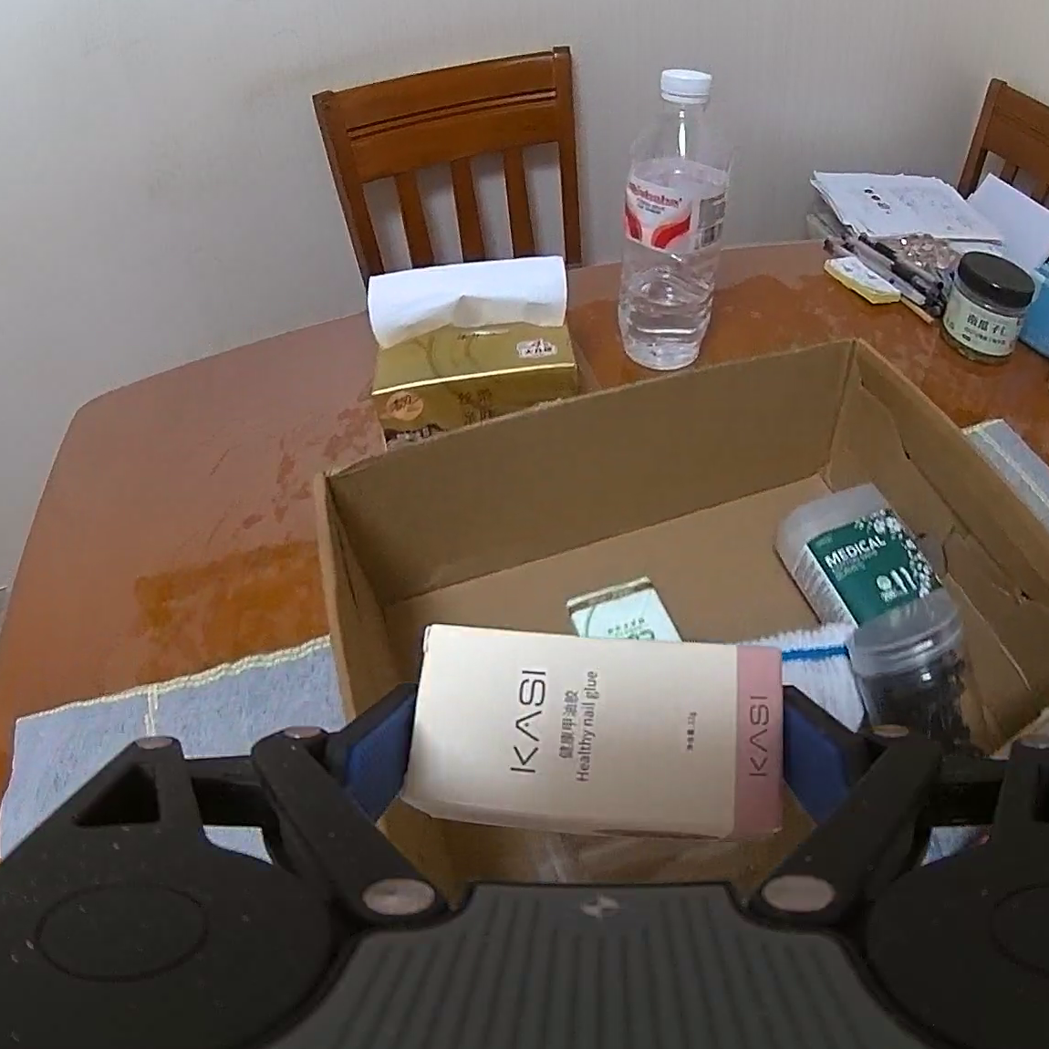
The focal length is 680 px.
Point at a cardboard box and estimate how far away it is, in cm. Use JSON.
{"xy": [436, 381], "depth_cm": 41.1}
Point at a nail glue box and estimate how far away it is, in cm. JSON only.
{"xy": [533, 731], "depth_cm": 13.0}
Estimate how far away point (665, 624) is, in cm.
33.0
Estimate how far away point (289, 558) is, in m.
0.39
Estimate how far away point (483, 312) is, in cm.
42.1
